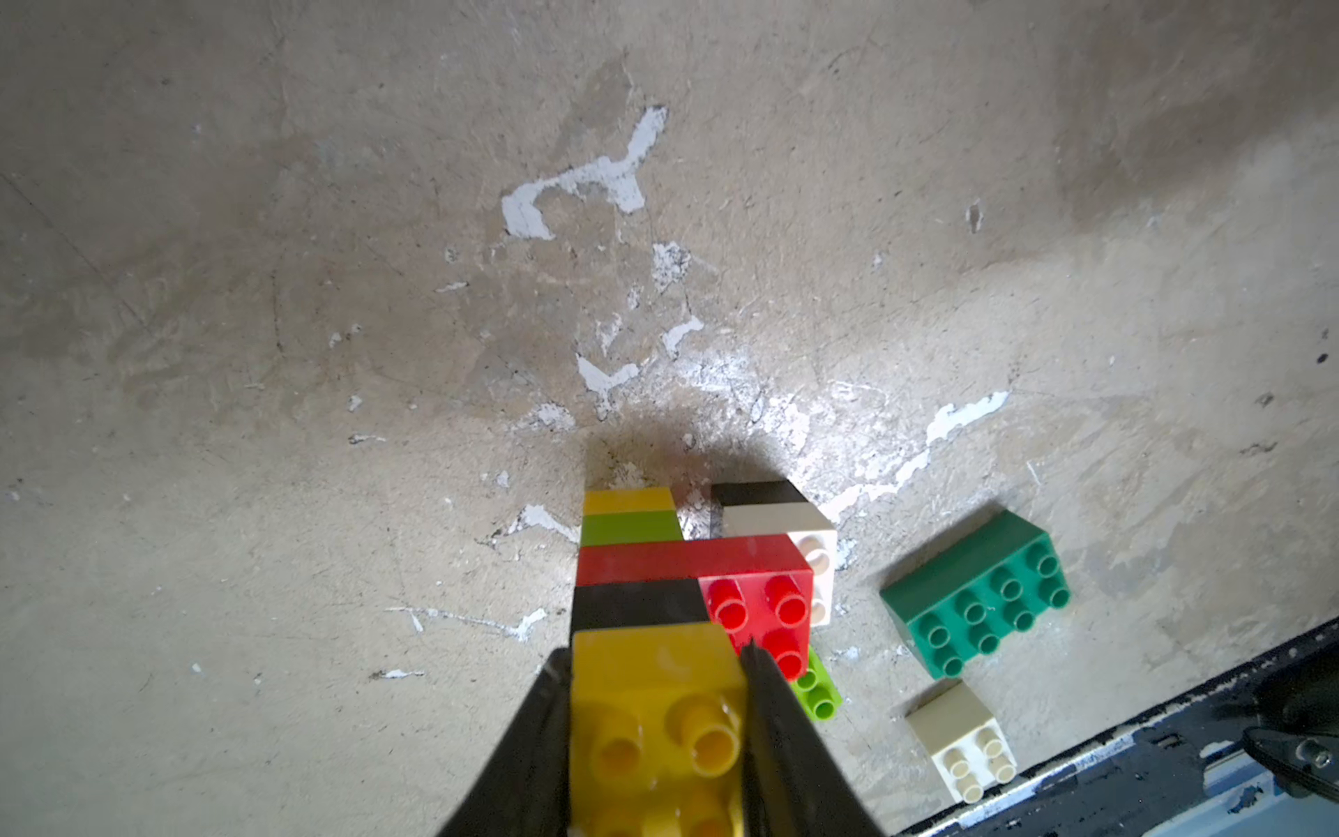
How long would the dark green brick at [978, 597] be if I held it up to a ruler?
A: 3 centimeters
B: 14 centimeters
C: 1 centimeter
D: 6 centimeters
D
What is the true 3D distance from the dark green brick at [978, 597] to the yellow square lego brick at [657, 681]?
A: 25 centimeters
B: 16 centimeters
B
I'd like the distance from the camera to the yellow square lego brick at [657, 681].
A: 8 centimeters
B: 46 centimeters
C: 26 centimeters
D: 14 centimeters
A
